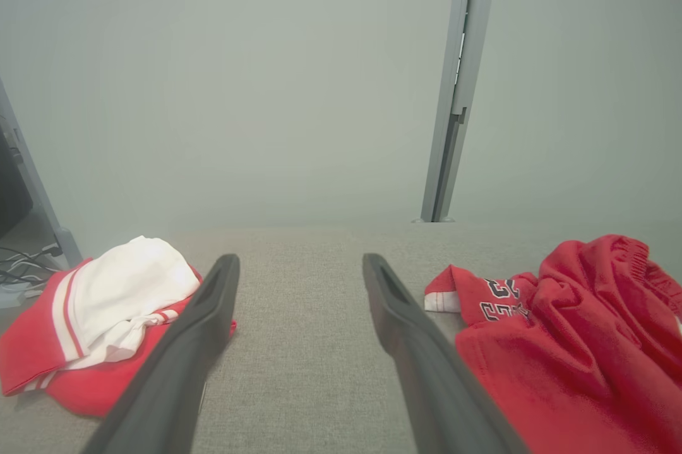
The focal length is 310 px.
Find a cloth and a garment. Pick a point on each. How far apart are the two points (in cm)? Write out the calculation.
Cloth: pixel (74, 349), depth ≈ 24.9 cm
Garment: pixel (576, 352), depth ≈ 19.7 cm
Difference across the image ≈ 36.7 cm
Depth difference = 24.9 − 19.7 = 5.2 cm
Distance = √(difference across the image² + depth difference²) = √(36.7² + 5.2²) = 37.1 cm
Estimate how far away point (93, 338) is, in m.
0.258
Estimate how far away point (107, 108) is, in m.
0.676
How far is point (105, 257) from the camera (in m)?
0.306
